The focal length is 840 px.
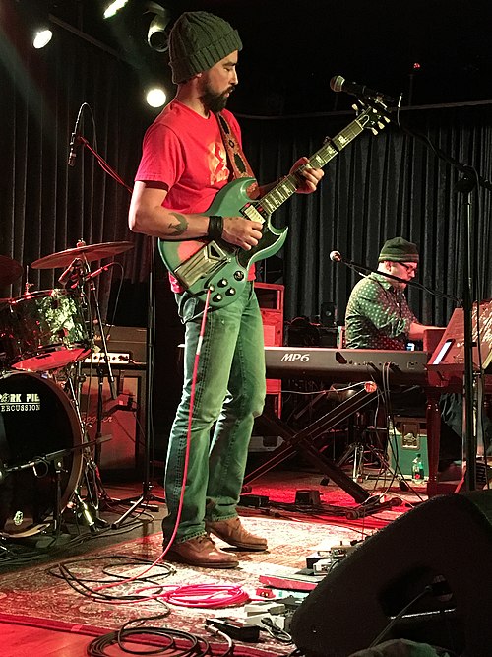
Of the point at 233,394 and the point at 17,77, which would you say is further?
the point at 17,77

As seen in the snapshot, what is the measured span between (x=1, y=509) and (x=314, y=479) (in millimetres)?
2961

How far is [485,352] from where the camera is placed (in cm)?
390

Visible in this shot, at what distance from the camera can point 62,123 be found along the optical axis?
630 cm

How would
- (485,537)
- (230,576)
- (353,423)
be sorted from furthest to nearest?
(353,423), (230,576), (485,537)

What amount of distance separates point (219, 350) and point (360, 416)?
411cm

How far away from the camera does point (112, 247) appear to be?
3752 millimetres

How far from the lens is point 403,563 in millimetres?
1359

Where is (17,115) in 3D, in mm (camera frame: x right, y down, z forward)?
(-1612, -1497, 5949)

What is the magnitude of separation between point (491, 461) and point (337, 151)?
160 inches

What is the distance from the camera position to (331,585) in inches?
57.7

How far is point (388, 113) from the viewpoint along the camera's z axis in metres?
3.15

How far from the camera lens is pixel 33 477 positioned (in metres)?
3.50

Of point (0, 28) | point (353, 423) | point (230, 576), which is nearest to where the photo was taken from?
point (230, 576)

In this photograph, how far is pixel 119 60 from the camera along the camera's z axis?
6.90 metres

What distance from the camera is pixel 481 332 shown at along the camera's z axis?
4.00 metres

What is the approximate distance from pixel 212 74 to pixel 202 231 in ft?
1.92

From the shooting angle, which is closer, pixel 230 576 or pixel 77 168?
pixel 230 576

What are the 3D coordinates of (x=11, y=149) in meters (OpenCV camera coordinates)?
(-1.62, -1.24, 5.84)

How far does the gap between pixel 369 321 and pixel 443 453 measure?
1372 millimetres

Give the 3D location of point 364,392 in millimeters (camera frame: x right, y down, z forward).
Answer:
(609, 329, 4340)

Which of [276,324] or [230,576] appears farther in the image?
[276,324]

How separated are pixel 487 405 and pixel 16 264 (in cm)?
444
